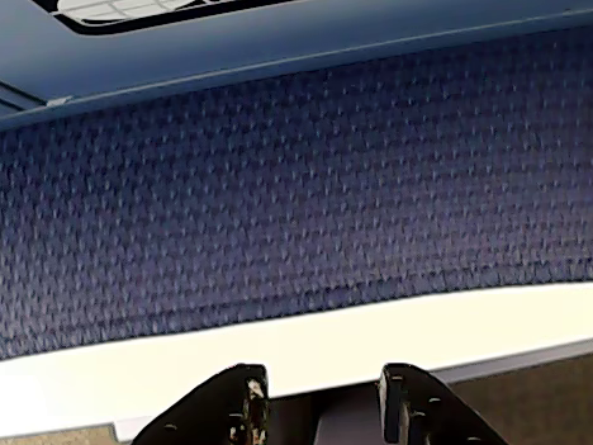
### what is distance of the blue carpet at (279, 181) to the camera
36.4 cm.

### I want to know how far the spot at pixel (556, 112) is from the camera.
35.8 cm.

### Say the depth of the spot at pixel (261, 251).
36.7 cm.

### Find the depth of the spot at pixel (409, 231).
36.4 cm.

